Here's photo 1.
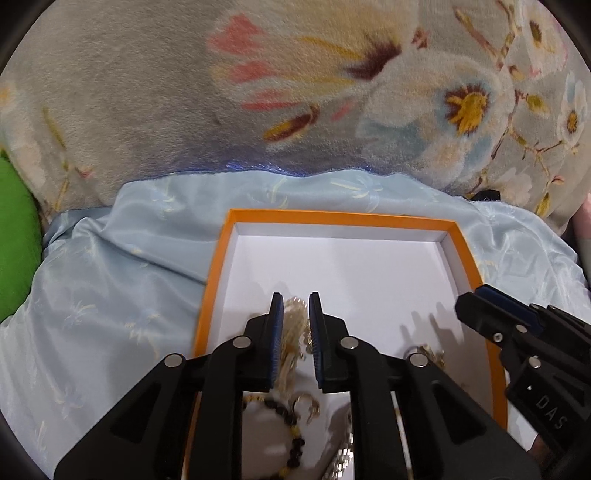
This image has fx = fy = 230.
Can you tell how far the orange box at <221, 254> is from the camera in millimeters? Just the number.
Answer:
156
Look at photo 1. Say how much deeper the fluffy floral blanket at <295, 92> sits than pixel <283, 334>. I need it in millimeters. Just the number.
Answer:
28
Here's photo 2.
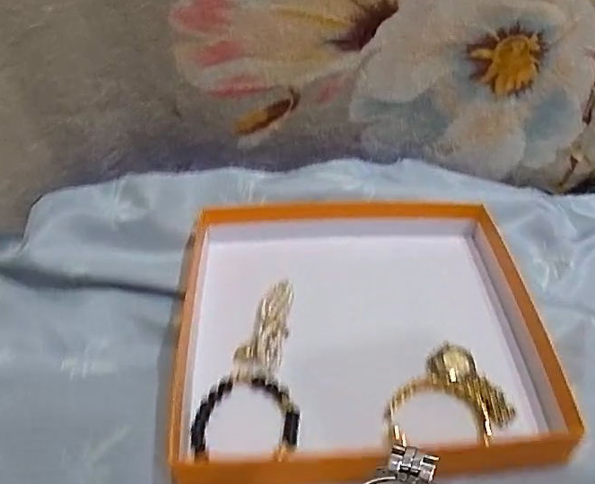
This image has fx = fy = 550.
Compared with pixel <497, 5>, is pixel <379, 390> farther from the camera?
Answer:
No
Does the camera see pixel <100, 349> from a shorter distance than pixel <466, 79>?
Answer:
Yes
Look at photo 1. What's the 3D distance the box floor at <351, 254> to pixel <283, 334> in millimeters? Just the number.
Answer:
87
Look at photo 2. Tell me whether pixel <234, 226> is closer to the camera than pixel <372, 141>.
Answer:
Yes
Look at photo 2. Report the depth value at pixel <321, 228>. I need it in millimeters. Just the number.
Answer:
404
